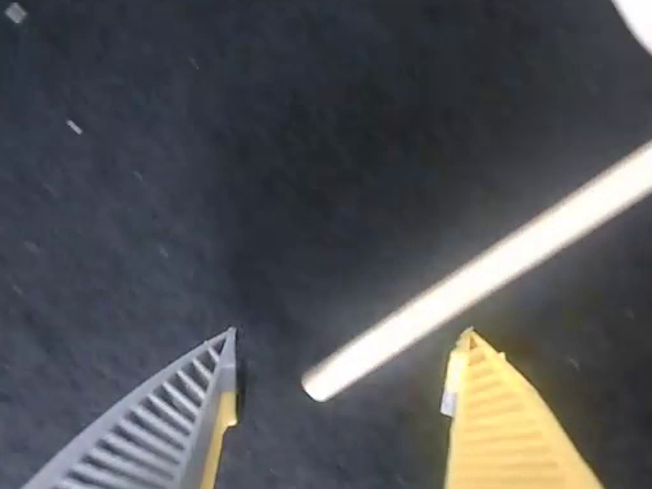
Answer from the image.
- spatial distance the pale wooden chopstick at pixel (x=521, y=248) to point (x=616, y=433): 2.0 inches
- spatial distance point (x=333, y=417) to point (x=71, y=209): 3.4 inches
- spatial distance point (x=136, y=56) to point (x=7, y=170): 1.8 inches
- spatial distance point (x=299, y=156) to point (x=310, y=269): 1.1 inches
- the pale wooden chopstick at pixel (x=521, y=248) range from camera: 5.2 inches
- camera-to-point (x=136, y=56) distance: 5.5 inches
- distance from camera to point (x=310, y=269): 5.6 inches
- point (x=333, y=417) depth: 5.8 inches
